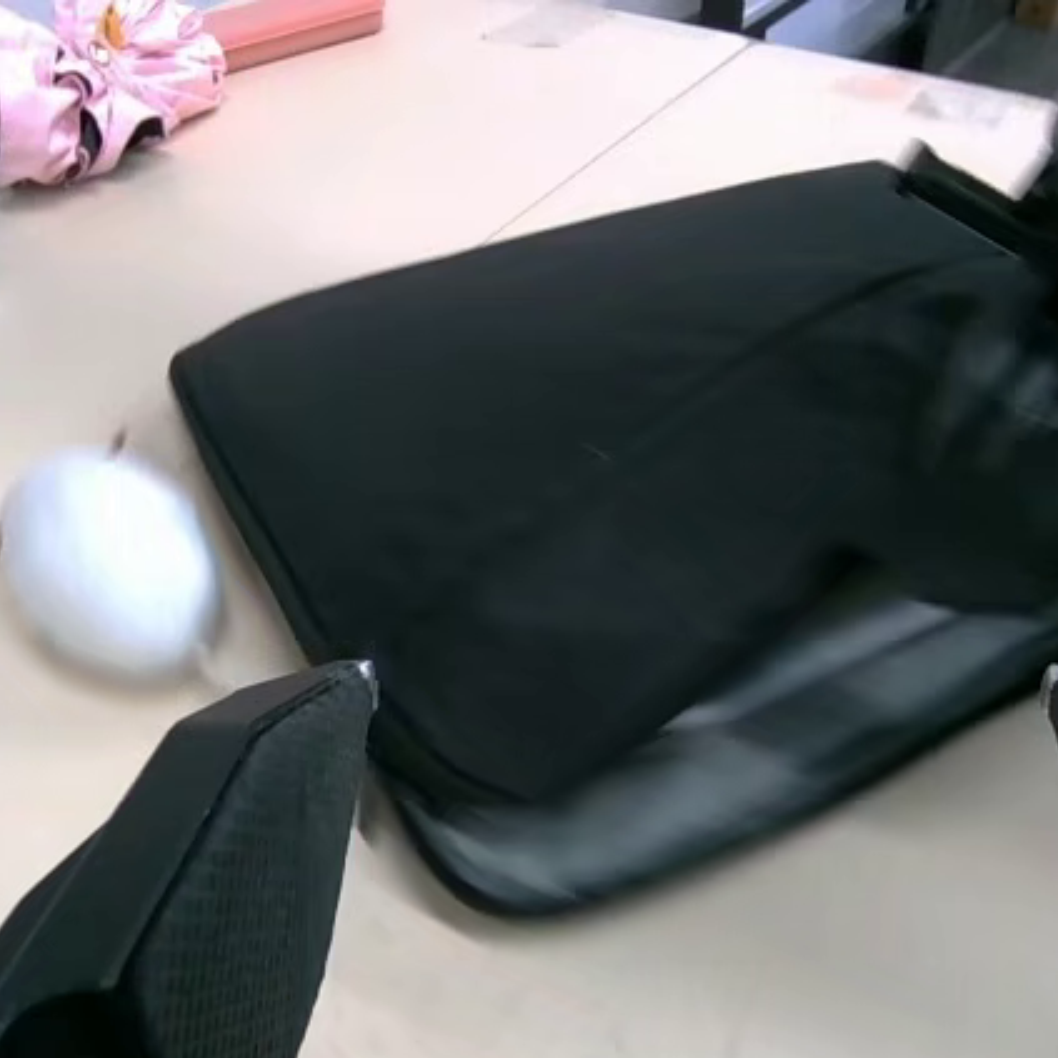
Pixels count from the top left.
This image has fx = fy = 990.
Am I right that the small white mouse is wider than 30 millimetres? Yes.
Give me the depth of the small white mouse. 293 millimetres.
